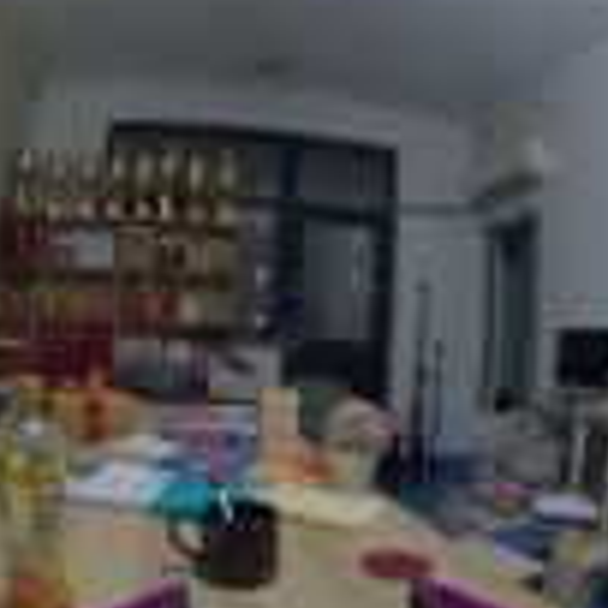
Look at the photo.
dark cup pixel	(229, 545)
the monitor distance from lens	2.71 m
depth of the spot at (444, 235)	4.38 m
